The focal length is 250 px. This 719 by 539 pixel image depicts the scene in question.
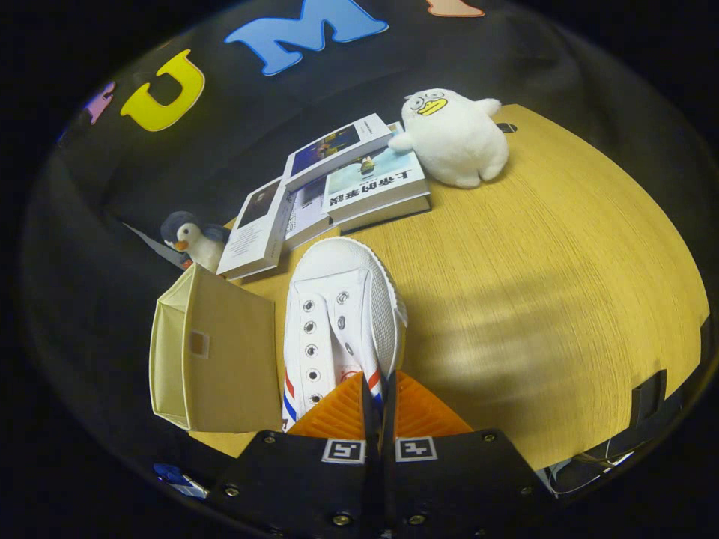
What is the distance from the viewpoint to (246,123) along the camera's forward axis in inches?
21.52

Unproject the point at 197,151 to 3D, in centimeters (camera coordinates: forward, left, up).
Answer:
(57.9, 53.8, 44.3)

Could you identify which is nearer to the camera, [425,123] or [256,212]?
[425,123]

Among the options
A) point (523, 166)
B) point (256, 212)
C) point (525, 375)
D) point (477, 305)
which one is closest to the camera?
point (525, 375)

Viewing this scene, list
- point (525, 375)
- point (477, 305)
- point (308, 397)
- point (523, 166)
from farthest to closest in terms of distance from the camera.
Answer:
point (523, 166)
point (477, 305)
point (525, 375)
point (308, 397)

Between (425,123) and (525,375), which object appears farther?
(425,123)

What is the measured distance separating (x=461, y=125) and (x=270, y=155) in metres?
0.606

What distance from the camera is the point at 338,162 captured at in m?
0.420

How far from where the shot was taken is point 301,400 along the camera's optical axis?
0.440ft

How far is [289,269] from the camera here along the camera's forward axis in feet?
1.527

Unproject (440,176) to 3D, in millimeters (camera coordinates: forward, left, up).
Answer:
(355, -128, 174)

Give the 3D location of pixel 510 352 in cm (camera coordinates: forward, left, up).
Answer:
(22.3, -16.8, -10.6)

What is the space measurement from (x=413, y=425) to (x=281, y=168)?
82.3cm

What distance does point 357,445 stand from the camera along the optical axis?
0.212 ft

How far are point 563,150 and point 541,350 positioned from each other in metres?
0.421

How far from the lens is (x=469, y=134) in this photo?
268mm

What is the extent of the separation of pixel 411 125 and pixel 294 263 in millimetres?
353

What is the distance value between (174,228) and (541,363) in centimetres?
70.2

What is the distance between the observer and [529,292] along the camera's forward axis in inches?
9.56

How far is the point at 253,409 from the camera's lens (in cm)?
27.5

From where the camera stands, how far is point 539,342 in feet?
0.688

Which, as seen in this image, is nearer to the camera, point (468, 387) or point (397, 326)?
point (397, 326)

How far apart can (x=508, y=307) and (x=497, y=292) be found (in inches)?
1.03
